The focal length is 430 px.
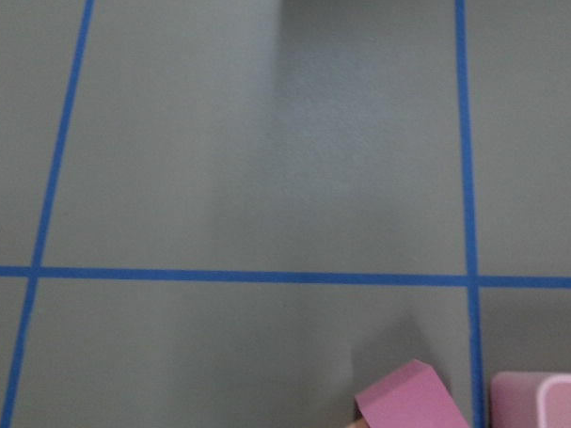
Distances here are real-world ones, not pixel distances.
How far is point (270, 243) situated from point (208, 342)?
10.4cm

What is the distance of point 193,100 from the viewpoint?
44.3 centimetres

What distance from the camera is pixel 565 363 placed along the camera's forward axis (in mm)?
365

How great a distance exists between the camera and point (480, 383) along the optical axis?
365 mm

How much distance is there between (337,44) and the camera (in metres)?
0.45

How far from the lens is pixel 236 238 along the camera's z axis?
407 millimetres

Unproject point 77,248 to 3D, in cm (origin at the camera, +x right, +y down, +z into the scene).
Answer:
(-19.8, 3.3, 41.5)

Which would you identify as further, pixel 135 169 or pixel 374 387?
pixel 135 169

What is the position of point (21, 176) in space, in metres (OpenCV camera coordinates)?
(-0.266, -0.038, 0.436)

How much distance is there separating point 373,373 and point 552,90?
32.1cm

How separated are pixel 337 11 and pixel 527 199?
0.880 ft

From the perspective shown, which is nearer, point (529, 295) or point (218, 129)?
point (529, 295)

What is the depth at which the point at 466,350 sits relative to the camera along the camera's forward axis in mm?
372

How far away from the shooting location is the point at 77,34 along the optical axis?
47.1 centimetres

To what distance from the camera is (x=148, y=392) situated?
0.38 metres

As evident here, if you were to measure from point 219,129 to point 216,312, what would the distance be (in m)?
0.18

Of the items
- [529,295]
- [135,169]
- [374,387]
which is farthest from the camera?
[135,169]

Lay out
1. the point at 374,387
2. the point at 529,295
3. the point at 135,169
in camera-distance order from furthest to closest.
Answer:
the point at 135,169, the point at 529,295, the point at 374,387

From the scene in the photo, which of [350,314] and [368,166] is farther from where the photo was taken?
[368,166]

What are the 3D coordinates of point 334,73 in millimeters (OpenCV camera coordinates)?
(50, -143, 439)

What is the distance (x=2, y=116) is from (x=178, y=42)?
7.87 inches

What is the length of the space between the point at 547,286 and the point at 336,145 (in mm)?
227

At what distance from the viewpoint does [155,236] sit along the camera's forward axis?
41.2cm
